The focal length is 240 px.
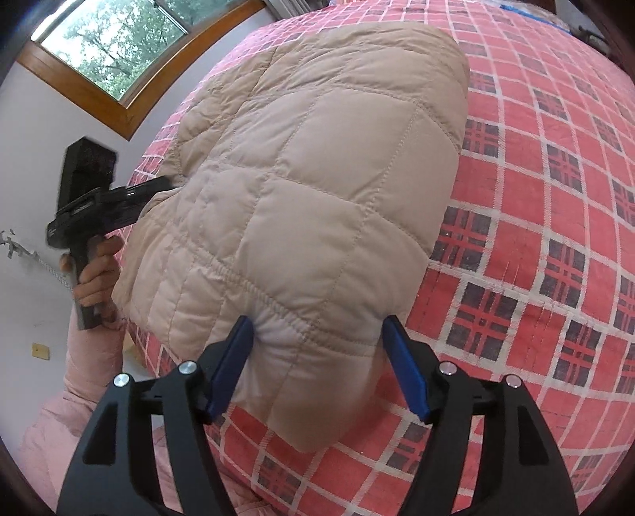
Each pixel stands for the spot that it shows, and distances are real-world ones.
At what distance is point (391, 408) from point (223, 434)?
183mm

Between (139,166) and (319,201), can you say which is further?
(139,166)

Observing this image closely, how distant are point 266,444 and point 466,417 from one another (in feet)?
0.66

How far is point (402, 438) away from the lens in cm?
13.3

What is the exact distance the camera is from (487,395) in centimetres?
6.0

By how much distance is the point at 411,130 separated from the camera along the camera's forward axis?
11.3cm

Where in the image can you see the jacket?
(318, 191)

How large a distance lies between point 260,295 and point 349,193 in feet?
0.22

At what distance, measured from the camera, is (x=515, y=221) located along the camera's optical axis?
144 mm

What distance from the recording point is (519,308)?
0.422 ft

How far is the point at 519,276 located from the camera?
0.13 metres

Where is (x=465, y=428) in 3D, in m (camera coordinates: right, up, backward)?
(0.039, -0.045, -0.045)

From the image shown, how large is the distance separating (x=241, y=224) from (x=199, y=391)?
0.307ft

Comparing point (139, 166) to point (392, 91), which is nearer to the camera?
point (392, 91)

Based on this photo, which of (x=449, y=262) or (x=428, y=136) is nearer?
(x=428, y=136)

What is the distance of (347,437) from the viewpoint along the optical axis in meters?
0.15

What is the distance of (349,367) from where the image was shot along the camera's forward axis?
113 mm

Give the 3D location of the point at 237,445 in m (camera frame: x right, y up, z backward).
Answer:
(-0.084, -0.188, -0.187)
